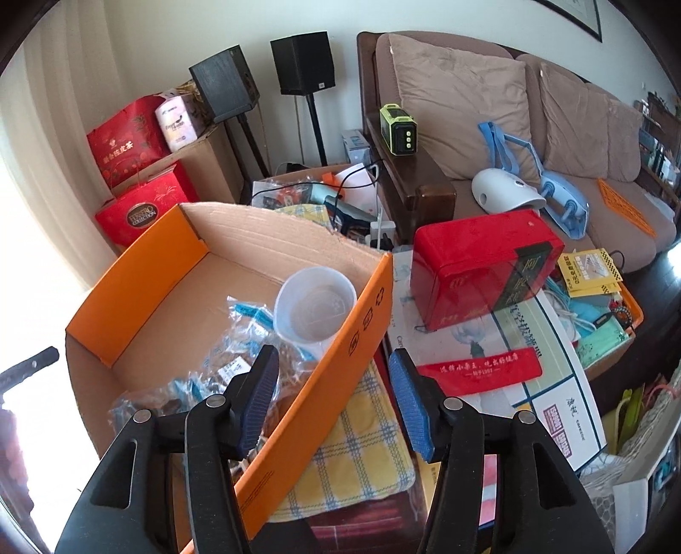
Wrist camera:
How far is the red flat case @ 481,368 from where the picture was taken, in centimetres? 27.2 cm
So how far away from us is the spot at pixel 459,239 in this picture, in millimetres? 264 mm
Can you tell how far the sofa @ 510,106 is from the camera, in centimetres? 59.5 cm
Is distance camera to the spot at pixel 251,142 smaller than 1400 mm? Yes
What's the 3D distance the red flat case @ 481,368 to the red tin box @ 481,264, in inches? 5.1 in
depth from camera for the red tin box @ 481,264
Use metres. 0.241 m
